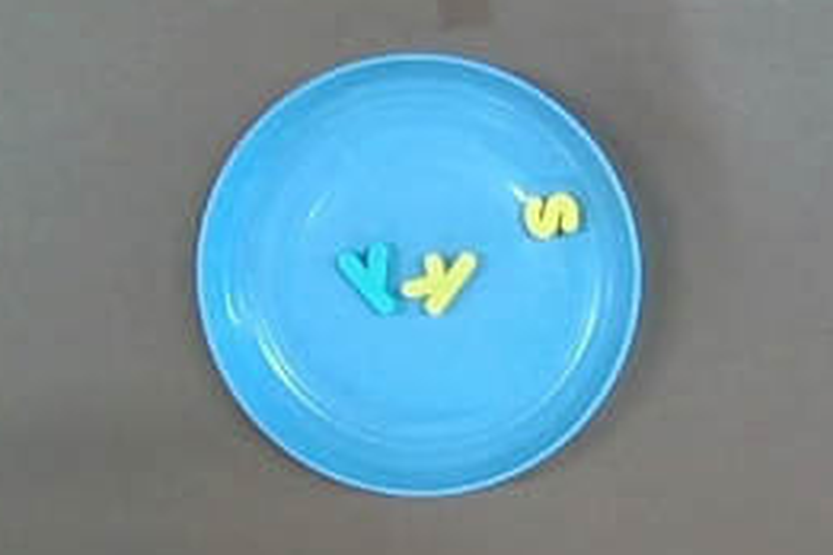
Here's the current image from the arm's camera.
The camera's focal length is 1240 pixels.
[request] Tell me the distance from the camera to the blue plate at (394, 161). Roughly is fine.
[reply] Depth: 56 centimeters.
[request] how wide the blue plate at (394, 161) is? Roughly is fine.
[reply] Maybe 20 centimeters.
